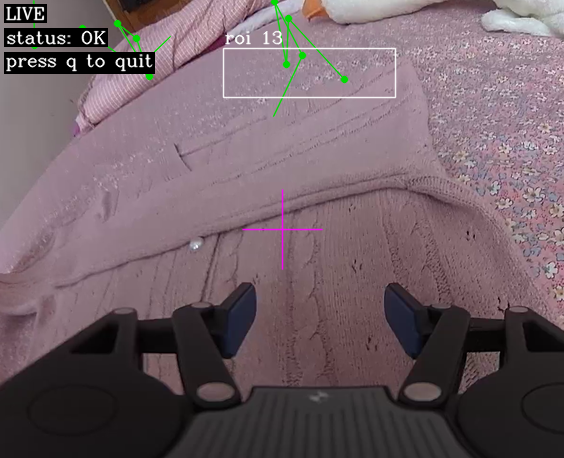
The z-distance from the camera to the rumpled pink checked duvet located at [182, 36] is 96.9 centimeters.
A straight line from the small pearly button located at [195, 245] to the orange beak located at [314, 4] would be 52.8 centimeters long.
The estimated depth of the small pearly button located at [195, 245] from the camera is 28.3 centimeters.
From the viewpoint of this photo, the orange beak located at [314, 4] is 56.1 centimeters away.
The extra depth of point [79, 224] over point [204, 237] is 16.6 centimeters.
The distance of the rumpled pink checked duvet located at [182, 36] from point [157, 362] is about 106.1 centimeters.
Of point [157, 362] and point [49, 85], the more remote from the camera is point [49, 85].
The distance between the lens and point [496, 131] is 20.9 centimeters.
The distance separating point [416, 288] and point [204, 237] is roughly 18.0 centimeters.
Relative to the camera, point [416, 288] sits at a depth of 16.8 centimeters.
